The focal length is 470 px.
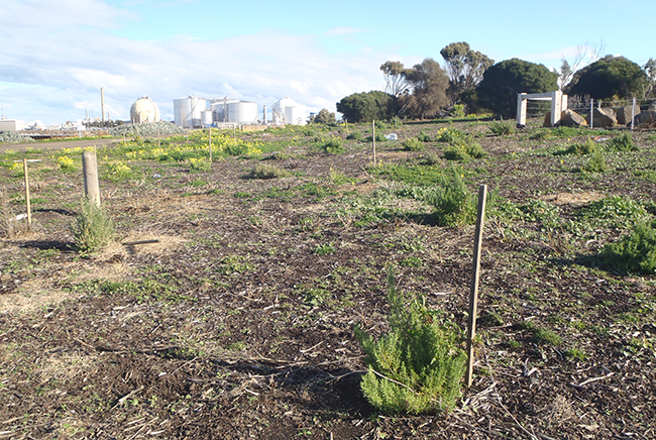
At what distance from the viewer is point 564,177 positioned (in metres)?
9.68

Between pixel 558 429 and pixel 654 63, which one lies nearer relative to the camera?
pixel 558 429

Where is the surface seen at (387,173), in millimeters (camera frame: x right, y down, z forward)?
(1433, -1139, 11523)

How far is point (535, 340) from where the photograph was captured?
3.61 metres

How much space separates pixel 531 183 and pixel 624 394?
23.1 feet

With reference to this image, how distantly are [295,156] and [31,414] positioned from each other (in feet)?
46.9

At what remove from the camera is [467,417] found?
2.79m

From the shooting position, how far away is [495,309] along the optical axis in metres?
4.14

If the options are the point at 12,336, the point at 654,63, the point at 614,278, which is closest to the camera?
the point at 12,336

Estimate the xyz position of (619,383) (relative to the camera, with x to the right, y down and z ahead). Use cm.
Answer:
(185, 104, 302)

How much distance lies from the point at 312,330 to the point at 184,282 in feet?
6.14

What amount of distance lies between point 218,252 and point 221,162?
1117 cm

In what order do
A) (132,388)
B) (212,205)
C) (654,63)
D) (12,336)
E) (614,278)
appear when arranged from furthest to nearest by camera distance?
(654,63)
(212,205)
(614,278)
(12,336)
(132,388)

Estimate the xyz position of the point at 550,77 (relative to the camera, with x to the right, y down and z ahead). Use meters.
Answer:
(19.37, -12.43, 41.31)

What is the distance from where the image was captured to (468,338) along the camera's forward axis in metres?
2.98

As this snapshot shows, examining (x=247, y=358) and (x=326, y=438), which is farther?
(x=247, y=358)

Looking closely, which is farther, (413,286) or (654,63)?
(654,63)

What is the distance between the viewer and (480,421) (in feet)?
9.04

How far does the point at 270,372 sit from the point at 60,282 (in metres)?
3.13

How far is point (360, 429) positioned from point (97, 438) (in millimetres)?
1502

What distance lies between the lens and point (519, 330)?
378 centimetres

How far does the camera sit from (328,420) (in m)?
2.81

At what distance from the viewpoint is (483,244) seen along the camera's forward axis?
5895mm
